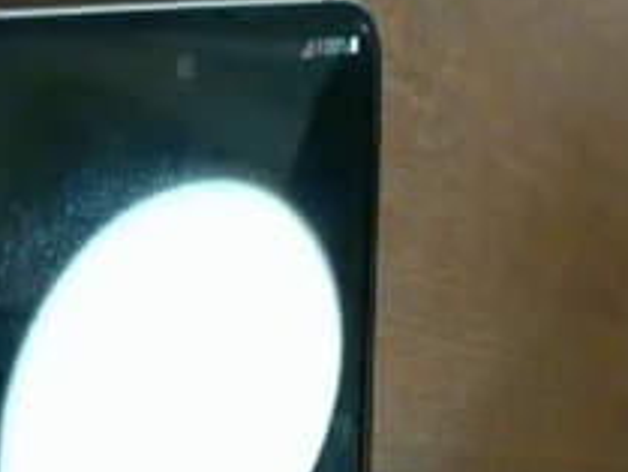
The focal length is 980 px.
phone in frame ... Yes.
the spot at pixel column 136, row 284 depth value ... 11.0cm.
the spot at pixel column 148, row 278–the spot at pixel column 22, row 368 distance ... 1.8cm.
